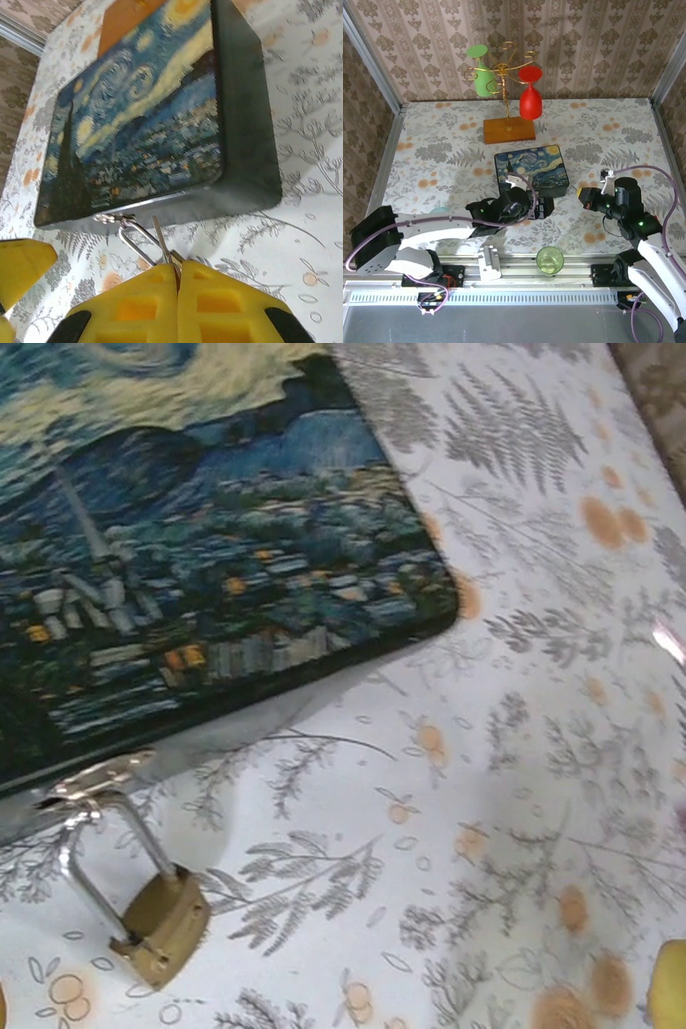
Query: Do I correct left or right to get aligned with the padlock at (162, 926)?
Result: left
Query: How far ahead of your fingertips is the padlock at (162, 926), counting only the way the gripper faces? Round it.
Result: 0.07 metres
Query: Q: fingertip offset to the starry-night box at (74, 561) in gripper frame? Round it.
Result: left 0.05 metres / up 0.05 metres / forward 0.07 metres
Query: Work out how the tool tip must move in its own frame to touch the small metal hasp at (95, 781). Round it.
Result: left 0.05 metres / up 0.01 metres / forward 0.05 metres
